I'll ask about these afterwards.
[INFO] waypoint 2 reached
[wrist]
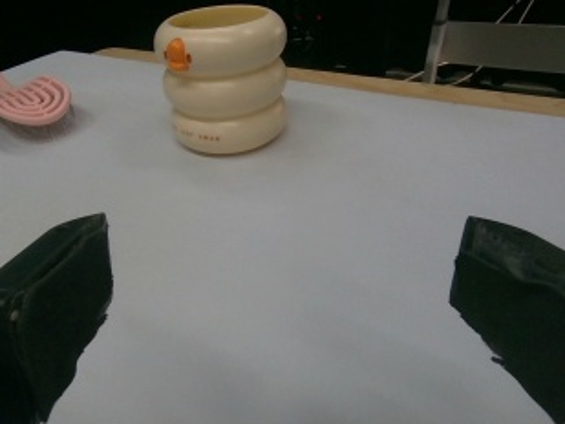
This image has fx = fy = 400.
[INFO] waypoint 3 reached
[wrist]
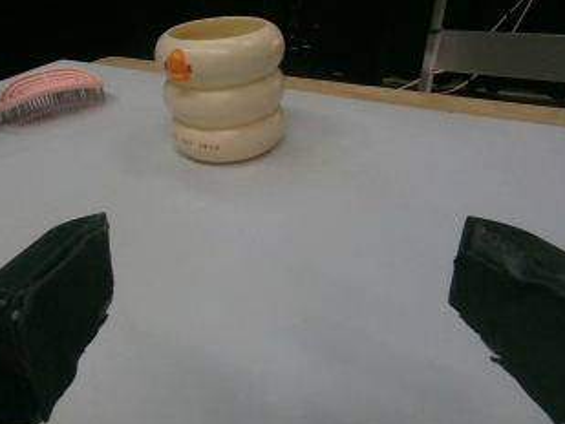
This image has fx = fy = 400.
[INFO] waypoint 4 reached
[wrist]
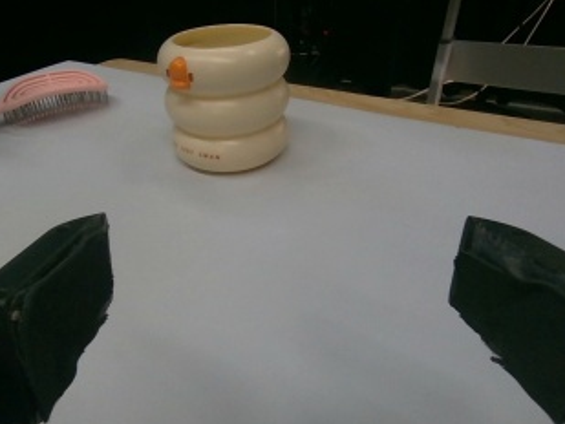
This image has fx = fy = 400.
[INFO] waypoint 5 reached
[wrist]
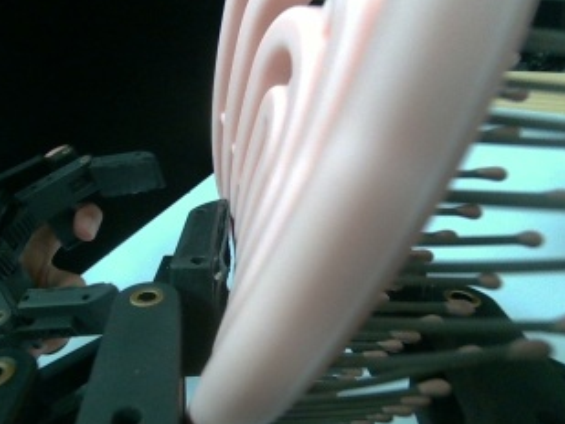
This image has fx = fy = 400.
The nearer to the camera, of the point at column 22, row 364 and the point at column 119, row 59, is the point at column 22, row 364.
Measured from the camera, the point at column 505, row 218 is 310mm away.
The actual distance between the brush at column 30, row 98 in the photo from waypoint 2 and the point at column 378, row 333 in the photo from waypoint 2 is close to 386mm.
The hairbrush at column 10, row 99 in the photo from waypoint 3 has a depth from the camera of 404mm.
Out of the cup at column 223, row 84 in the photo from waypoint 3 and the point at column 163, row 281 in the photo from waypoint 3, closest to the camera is the point at column 163, row 281 in the photo from waypoint 3.
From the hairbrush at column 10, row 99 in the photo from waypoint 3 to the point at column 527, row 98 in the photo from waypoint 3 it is 1995mm.
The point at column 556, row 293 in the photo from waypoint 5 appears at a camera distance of 256mm.
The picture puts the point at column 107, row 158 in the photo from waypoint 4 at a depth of 349mm.
